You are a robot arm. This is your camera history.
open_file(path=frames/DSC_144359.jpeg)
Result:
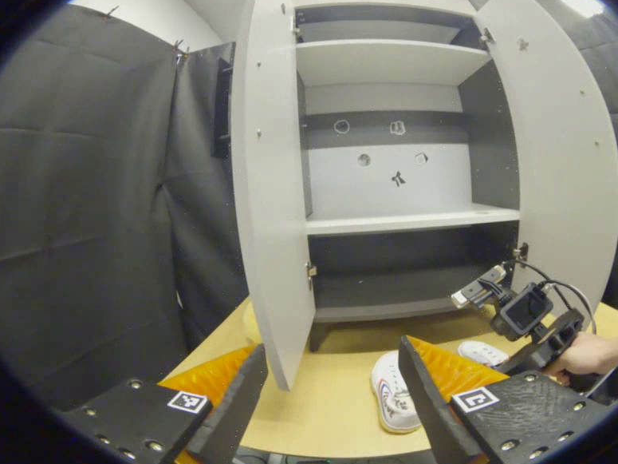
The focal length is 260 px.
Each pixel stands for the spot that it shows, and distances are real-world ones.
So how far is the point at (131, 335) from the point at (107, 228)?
46.7 cm.
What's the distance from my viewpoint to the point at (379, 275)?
68.4 cm.
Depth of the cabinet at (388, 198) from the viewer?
68.7 cm.
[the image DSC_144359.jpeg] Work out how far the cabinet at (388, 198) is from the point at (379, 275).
24.9 cm.
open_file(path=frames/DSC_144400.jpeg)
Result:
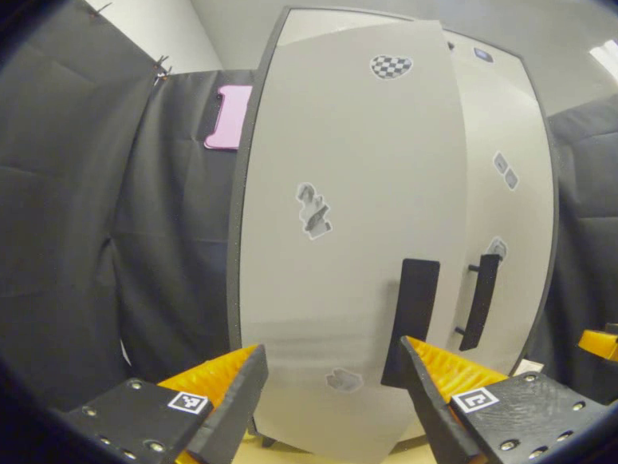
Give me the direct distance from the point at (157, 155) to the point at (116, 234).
38.6 cm.
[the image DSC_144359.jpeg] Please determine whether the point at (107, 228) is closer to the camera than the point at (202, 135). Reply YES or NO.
YES.
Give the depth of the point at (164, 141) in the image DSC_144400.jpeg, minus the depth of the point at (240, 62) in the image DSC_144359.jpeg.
65.2 cm.
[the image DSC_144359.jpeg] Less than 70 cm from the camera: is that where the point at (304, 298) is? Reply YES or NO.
YES.
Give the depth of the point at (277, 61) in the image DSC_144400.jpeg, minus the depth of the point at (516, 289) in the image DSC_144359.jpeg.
-11.8 cm.
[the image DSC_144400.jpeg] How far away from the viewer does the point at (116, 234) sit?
78.0 cm.
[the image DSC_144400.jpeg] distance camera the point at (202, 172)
85.6 cm.
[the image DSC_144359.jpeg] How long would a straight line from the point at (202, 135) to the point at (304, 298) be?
84.4 cm.
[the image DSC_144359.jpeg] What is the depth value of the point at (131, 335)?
73.6 cm.
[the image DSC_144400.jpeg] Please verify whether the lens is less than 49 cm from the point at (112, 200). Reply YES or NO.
NO.
